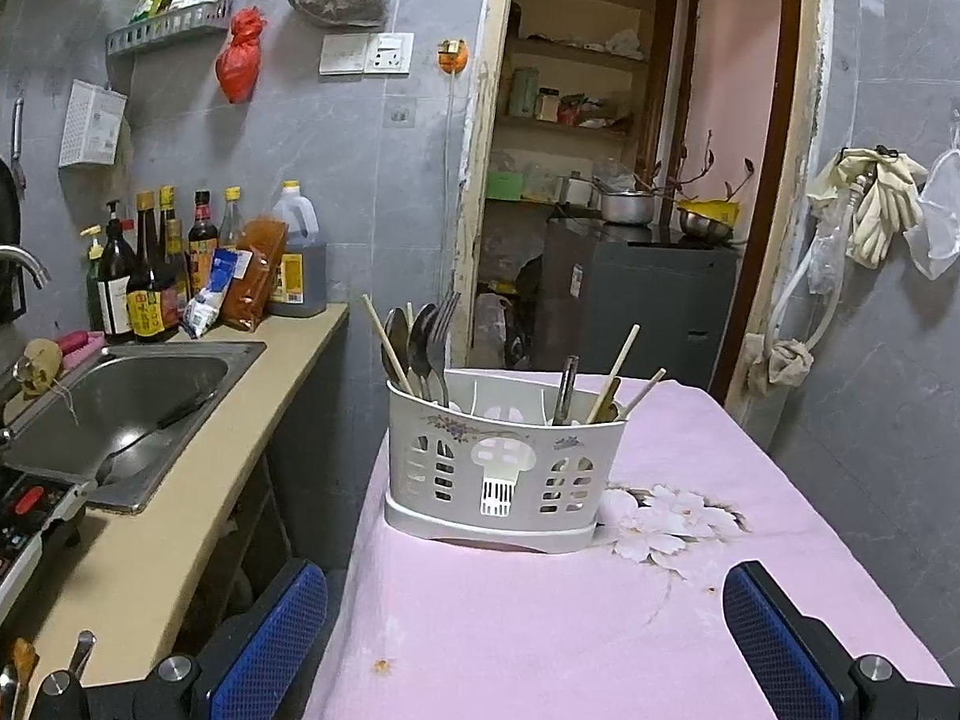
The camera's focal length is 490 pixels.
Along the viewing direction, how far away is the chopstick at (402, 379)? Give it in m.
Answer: 0.360
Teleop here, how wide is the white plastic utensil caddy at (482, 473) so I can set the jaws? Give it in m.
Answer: 0.175
